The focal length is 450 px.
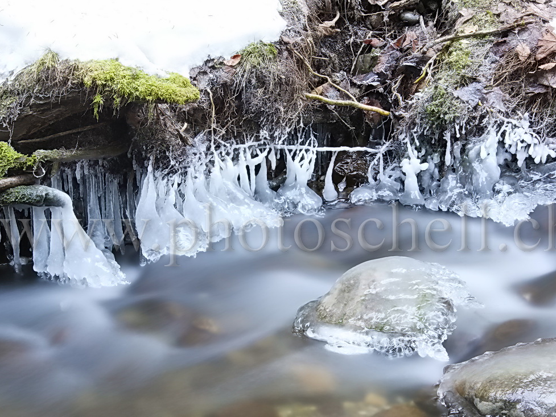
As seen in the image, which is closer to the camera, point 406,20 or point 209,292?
point 209,292

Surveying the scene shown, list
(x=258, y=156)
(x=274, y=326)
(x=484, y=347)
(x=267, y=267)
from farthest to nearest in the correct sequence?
(x=258, y=156)
(x=267, y=267)
(x=274, y=326)
(x=484, y=347)

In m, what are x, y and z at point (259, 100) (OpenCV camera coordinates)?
(-0.16, -0.94, 3.95)

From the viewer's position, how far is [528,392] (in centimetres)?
179

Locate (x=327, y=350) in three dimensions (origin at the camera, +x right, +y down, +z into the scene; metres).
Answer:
(0.27, 0.78, 2.47)

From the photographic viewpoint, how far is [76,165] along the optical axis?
3554mm

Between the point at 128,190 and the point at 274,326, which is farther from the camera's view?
the point at 128,190

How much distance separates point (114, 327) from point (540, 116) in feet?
13.0

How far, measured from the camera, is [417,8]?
5050 millimetres

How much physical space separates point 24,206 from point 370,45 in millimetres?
3686

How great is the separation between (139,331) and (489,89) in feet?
11.8

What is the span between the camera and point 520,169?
4085 mm

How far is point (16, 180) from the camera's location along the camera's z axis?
306cm

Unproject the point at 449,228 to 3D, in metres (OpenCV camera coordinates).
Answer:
(1.47, 0.17, 3.80)

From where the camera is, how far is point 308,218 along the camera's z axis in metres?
4.17

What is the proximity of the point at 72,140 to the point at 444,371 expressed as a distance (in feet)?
9.84

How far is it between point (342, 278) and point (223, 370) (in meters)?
0.89

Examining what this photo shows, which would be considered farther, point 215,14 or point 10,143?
point 215,14

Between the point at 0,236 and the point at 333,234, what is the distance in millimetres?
2591

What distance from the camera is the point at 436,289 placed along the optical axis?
2.61 meters

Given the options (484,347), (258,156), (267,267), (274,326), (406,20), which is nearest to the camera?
(484,347)

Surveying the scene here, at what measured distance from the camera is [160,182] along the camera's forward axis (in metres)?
3.72

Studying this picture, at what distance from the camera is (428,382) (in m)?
2.22
